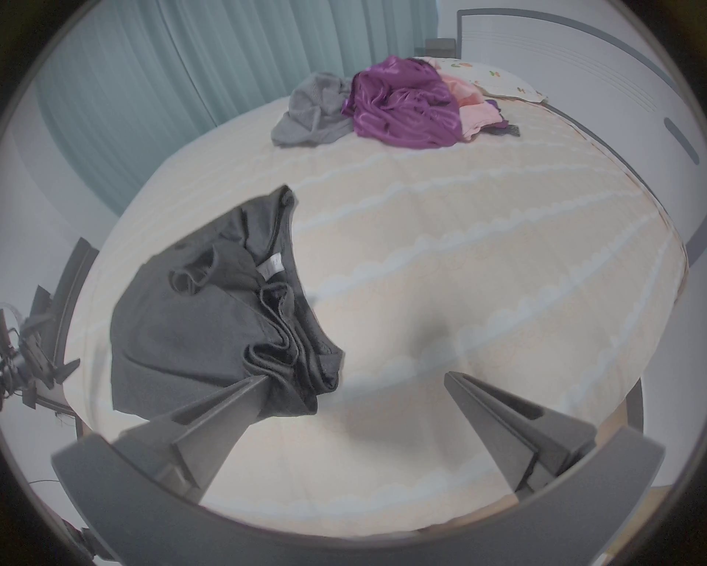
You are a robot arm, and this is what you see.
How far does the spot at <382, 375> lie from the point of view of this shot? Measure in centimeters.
11 centimetres

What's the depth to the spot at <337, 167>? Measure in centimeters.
23 centimetres

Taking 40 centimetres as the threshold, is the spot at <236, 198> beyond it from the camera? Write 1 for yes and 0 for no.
0

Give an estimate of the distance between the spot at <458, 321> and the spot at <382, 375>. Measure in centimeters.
6 centimetres

